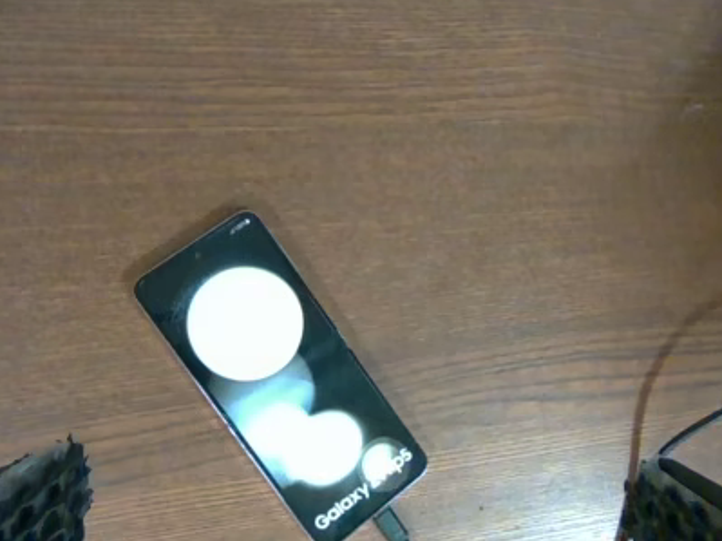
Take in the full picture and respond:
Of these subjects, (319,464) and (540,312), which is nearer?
(319,464)

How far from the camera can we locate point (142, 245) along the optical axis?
0.29 meters

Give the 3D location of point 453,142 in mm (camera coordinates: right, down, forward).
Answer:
(52, -72, 329)

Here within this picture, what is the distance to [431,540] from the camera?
1.010 feet

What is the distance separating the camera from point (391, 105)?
324mm

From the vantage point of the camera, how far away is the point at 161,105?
299 millimetres

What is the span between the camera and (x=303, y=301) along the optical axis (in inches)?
11.70

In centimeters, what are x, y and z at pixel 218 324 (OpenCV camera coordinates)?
(-7.0, 2.7, 28.8)

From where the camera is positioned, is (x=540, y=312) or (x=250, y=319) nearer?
(x=250, y=319)

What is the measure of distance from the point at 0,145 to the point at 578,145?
0.31 meters

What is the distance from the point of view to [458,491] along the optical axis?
0.31 m

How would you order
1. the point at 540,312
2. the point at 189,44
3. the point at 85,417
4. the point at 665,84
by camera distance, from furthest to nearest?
the point at 665,84 > the point at 540,312 > the point at 189,44 > the point at 85,417

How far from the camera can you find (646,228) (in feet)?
1.15

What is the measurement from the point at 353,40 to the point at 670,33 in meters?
0.20

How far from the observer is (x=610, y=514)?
1.083 ft

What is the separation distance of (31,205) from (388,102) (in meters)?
0.19

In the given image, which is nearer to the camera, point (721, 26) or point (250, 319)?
point (250, 319)

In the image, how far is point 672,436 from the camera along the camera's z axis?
1.121ft

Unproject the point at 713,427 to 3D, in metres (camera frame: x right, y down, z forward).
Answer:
(0.214, 0.095, 0.348)

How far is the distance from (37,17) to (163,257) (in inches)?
5.25

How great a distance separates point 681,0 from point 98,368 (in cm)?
40.4

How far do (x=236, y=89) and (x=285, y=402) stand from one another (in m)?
0.16

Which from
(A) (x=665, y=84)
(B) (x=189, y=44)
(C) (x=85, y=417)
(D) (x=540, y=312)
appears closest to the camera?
(C) (x=85, y=417)
